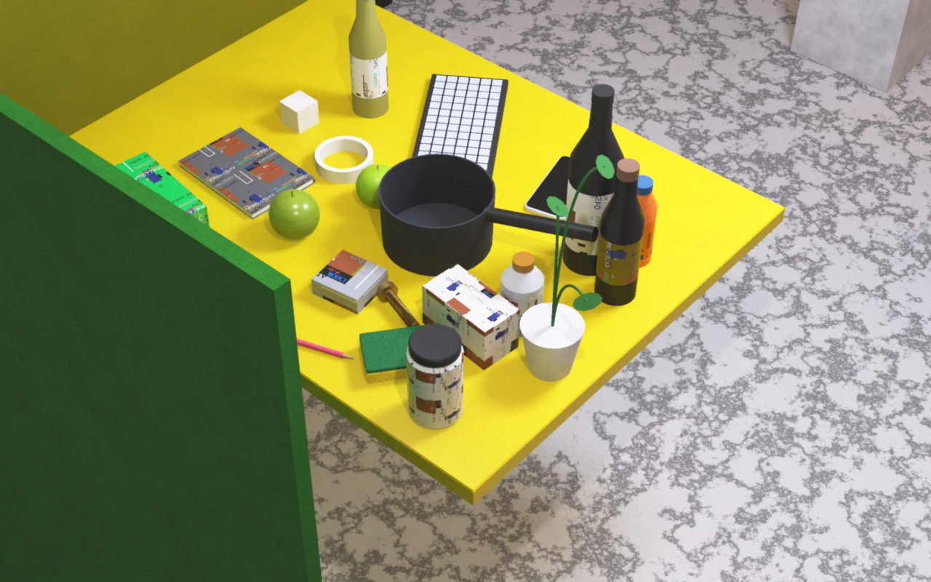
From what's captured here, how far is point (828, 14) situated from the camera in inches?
141.67

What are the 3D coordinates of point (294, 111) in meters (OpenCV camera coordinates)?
(-0.273, -0.287, 2.311)

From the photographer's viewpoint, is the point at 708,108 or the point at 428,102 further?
the point at 708,108

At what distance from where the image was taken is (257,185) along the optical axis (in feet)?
7.30

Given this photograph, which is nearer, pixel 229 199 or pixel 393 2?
pixel 229 199

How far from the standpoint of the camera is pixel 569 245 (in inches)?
81.83

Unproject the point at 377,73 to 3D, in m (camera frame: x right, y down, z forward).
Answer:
(-0.141, -0.348, 2.313)

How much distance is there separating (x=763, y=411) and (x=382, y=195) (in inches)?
42.33

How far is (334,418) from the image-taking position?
2811 millimetres

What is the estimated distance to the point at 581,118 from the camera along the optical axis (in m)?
2.37

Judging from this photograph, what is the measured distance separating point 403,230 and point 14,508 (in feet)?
2.40

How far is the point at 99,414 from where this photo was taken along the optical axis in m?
1.71

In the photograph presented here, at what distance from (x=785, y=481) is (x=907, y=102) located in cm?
130.3

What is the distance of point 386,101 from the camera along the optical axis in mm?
2367

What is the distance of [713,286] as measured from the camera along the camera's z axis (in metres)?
3.09

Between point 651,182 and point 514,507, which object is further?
point 514,507

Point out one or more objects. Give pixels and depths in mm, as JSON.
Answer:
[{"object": "bolt", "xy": [391, 297], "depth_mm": 2031}, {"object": "block", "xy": [299, 112], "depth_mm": 2311}]

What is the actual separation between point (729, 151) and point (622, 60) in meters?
0.44
